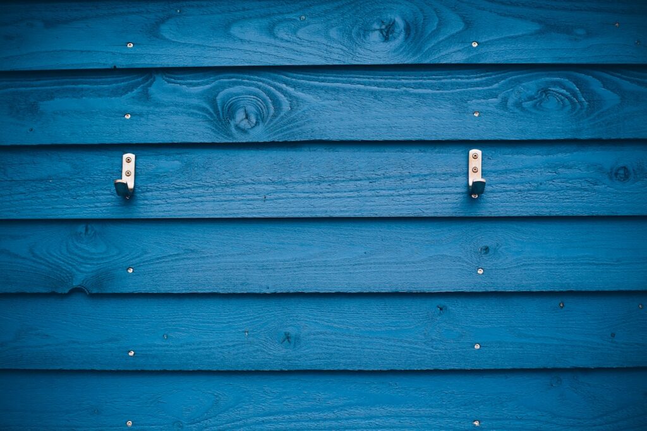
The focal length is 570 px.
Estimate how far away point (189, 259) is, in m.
0.978
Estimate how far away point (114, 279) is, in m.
0.979
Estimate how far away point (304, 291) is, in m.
0.970
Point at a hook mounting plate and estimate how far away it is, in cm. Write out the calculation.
Position in the image: (476, 173)
Edge pixels: (475, 149), (476, 197)
Span in the image = sqrt((476 - 475)^2 + (197 - 149)^2) = 48 px
Real span: about 8.3 cm
Distance = focal length * real span / span in the image = 570 * 8.3 / 48 = 98.6 cm
